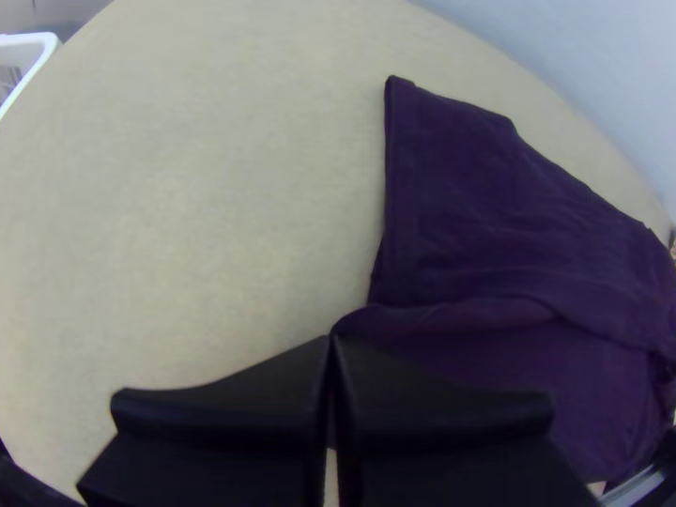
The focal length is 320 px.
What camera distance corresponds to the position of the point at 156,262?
14.8 cm

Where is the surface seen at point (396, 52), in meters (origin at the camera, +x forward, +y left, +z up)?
(0.261, -0.056, 0.190)

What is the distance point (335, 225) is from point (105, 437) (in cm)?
17.3

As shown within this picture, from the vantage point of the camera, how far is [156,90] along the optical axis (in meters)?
0.179

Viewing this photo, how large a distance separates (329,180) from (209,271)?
8.8 cm

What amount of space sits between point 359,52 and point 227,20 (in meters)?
0.121

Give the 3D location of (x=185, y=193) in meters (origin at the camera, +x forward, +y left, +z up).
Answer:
(0.164, 0.085, 0.034)

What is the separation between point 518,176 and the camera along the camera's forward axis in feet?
0.751

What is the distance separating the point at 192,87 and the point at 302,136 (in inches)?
3.49

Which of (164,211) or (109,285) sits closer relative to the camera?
(109,285)

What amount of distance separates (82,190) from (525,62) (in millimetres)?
549

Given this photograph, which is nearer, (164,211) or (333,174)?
(164,211)

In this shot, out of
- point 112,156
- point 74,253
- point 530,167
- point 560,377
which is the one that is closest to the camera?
point 74,253

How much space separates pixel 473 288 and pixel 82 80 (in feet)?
1.051

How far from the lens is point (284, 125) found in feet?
0.644

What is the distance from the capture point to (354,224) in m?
0.187

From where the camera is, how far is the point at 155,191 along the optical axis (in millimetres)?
159

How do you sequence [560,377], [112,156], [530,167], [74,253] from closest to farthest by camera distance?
1. [74,253]
2. [112,156]
3. [560,377]
4. [530,167]

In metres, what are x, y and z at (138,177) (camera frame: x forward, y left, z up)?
(0.159, 0.115, 0.044)

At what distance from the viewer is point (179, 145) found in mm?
172

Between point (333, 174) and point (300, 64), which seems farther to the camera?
point (300, 64)

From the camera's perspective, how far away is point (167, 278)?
14.8 cm

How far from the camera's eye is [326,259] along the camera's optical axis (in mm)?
176
